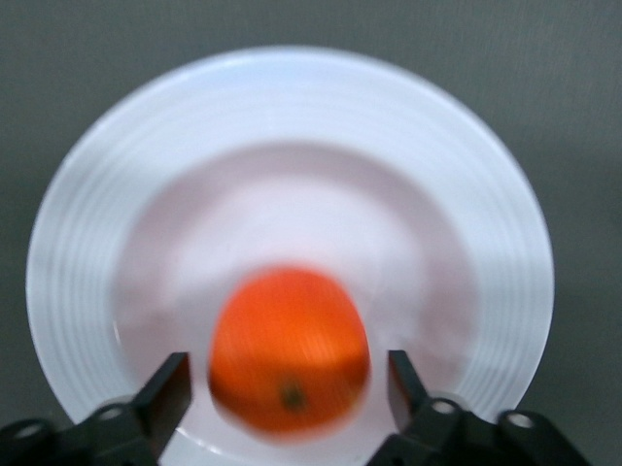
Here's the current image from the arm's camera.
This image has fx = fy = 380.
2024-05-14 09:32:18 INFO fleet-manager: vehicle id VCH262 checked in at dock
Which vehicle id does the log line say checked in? The vehicle id that checked in is VCH262.
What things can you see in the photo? There is a round orange fruit, a white dish, a grey surface and two black gripper fingers.
Range to pixel (x=521, y=183), in cm? It's roughly 16.1 cm from the lens.
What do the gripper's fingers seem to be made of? Black plastic or metal
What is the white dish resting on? The white dish is on a plain grey surface.
